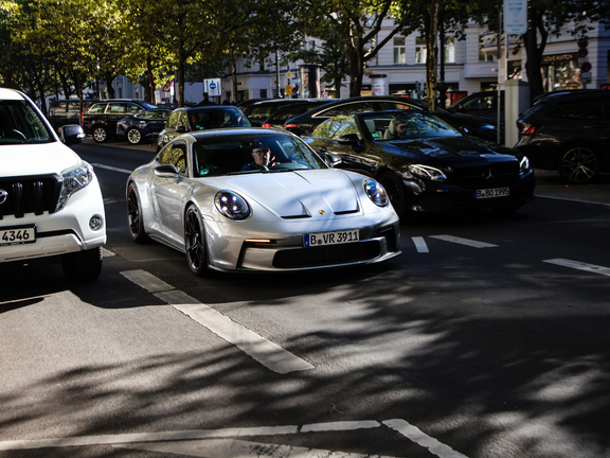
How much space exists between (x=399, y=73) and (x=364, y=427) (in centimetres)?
6461

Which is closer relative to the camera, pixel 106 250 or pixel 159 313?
pixel 159 313

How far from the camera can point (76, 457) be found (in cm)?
346

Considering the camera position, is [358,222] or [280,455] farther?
[358,222]

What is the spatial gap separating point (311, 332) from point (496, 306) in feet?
4.70

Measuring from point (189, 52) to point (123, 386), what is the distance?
2947cm

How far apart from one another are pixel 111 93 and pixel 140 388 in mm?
56904

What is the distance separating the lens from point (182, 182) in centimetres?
761

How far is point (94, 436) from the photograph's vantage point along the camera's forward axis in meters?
3.68

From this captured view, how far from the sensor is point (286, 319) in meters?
5.58

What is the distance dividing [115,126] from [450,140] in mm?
27974

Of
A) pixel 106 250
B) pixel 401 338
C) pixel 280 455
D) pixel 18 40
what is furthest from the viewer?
pixel 18 40

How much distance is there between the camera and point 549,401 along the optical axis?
3844 mm

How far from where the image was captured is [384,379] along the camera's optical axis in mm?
4256

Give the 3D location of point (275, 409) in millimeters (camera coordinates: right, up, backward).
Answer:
(-144, -895, -3881)

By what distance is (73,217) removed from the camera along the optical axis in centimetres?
636

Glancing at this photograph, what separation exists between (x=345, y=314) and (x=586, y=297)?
6.04 feet

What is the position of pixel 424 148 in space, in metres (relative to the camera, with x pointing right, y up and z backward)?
(1.53, 1.03, -10.05)

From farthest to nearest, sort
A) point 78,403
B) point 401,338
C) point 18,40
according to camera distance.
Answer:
point 18,40, point 401,338, point 78,403

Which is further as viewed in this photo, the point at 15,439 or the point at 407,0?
the point at 407,0

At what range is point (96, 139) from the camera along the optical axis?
35958 millimetres

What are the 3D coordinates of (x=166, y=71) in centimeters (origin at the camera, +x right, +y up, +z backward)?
(-934, 1063, -5305)

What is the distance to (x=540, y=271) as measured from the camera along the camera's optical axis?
6.87m
